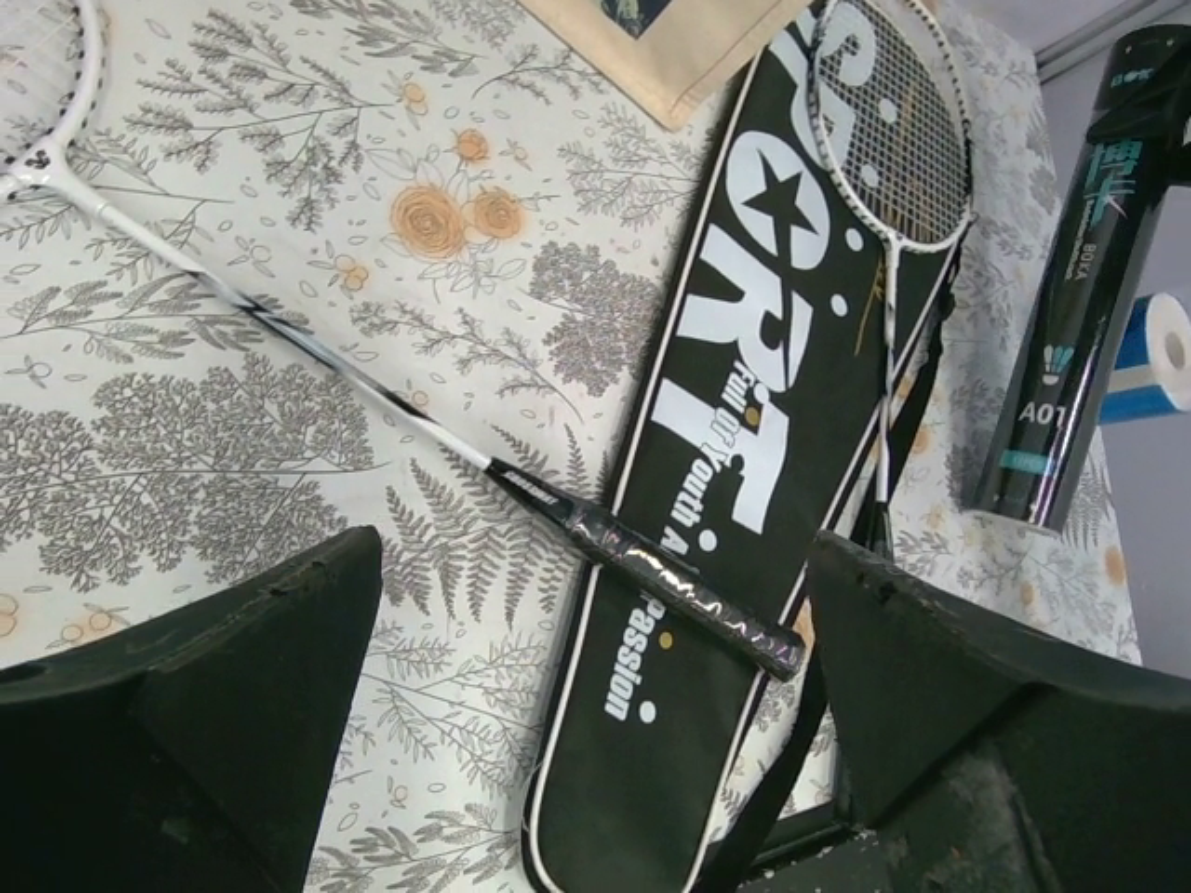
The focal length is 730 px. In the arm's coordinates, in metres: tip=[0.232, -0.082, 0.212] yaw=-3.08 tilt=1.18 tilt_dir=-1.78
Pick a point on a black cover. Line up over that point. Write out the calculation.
Black cover: pixel (754, 423)
Spot straight below the gripper: (341, 585)
Offset right in the picture ~ 0.235 m
Offset up in the picture ~ 0.108 m
Picture right, in the arm's axes = (cos(yaw), sin(yaw)) = (cos(-3.08), sin(-3.08)) = (-0.998, -0.062)
Picture up, in the arm's axes = (-sin(yaw), cos(yaw)) = (0.062, -0.998)
Move = offset right * picture right + offset up * picture up = 0.235 * (-0.998, -0.062) + 0.108 * (0.062, -0.998) = (-0.228, -0.122) m
Target = tip + move = (0.232, -0.082) + (-0.228, -0.122) = (0.004, -0.204) m
Distance to move = sqrt((-0.228)**2 + (-0.122)**2) = 0.259 m
Lined up before the move (within 0.02 m)? 0.259 >= 0.02, so no
